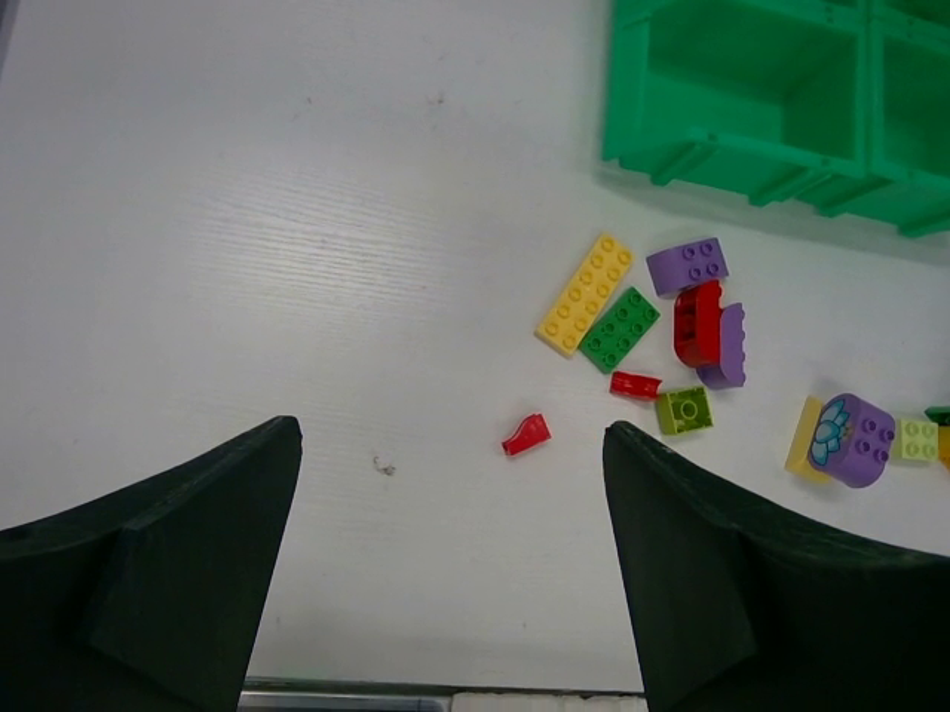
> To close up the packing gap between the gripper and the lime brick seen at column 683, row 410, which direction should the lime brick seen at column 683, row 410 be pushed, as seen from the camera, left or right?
Left.
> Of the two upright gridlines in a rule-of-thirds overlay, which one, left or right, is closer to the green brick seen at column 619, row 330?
Right.
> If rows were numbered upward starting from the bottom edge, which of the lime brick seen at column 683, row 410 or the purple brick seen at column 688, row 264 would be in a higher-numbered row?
The purple brick.
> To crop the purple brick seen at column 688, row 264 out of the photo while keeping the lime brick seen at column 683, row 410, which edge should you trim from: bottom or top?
Top.
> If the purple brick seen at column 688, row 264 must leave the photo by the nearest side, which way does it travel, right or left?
Right.
